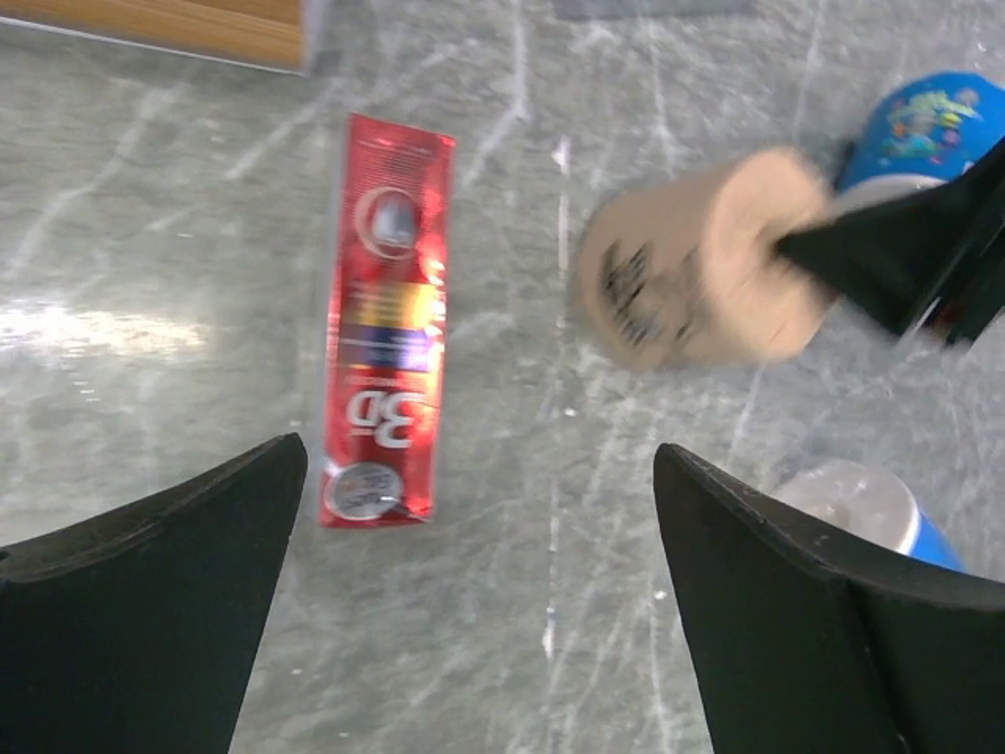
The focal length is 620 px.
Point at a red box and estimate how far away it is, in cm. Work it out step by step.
Position in the image: (385, 322)
Opposite edges: (377, 526), (395, 124)
Size in the image = sqrt((395 - 377)^2 + (526 - 124)^2) = 402 px
Physical size ≈ 19.4 cm
Distance from the camera = focal length * physical size / size in the image = 620 * 19.4 / 402 = 29.9 cm
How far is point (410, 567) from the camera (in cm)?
33.8
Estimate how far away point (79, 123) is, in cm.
27.6
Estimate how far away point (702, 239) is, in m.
0.288
